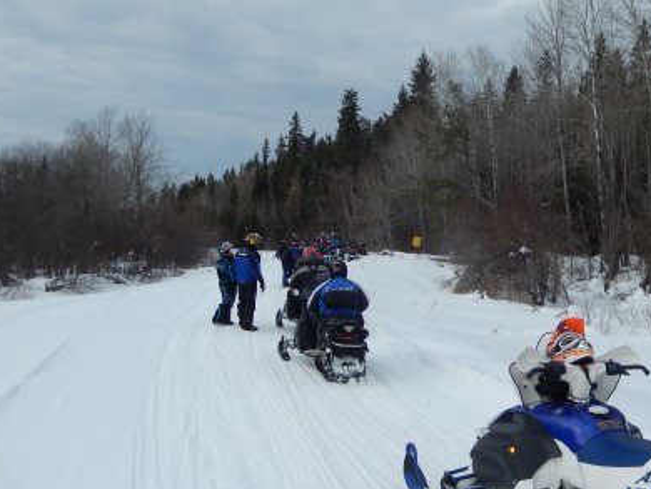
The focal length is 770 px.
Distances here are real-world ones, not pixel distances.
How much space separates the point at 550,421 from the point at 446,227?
116 ft

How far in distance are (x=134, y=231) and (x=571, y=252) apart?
26520mm

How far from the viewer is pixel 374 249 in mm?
64330

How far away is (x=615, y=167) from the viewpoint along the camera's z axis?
28.1 m

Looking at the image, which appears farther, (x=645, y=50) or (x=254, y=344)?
(x=645, y=50)

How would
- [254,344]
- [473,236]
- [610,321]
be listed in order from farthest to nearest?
1. [473,236]
2. [610,321]
3. [254,344]

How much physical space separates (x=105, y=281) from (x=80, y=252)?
2297 mm

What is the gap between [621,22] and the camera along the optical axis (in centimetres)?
2829

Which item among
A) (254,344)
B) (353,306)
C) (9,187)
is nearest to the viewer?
(353,306)

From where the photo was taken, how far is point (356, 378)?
33.2 ft

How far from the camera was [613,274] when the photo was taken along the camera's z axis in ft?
74.4

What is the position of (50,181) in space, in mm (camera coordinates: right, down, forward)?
(-13141, -3084, 38007)

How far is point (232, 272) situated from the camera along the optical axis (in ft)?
49.4

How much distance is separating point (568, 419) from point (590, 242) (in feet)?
77.6

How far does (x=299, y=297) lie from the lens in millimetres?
13040

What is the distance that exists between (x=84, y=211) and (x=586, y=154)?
22.6 metres

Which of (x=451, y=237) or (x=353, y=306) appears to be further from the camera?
(x=451, y=237)

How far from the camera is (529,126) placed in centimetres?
4096

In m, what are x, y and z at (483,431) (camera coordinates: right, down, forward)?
(1.15, 1.36, 5.54)

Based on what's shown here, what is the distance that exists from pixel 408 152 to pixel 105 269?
28.2m

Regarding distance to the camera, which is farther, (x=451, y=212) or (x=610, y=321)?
(x=451, y=212)

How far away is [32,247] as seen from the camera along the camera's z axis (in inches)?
1209

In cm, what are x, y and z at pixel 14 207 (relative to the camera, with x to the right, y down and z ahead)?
(-1158, -140, 2970)
